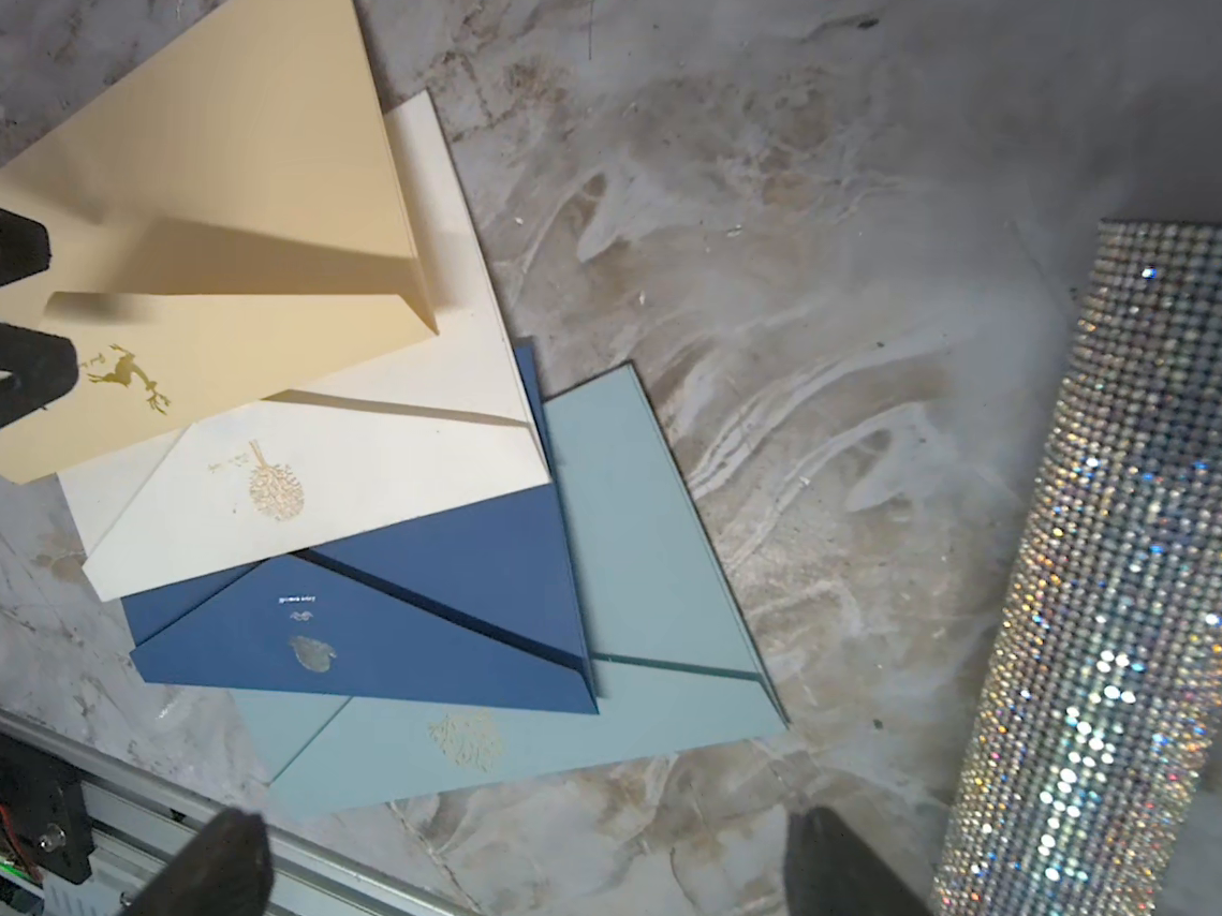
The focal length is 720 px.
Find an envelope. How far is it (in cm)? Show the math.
Location: (234, 275)
Edge pixels: (121, 80), (233, 407)
Size in the image = sqrt((233 - 121)^2 + (407 - 80)^2) = 346 px
Actual size ≈ 11.0 cm
Distance from the camera = focal length * actual size / size in the image = 720 * 11.0 / 346 = 22.9 cm
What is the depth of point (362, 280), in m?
0.221
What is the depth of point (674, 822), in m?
0.236
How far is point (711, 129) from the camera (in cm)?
17.6
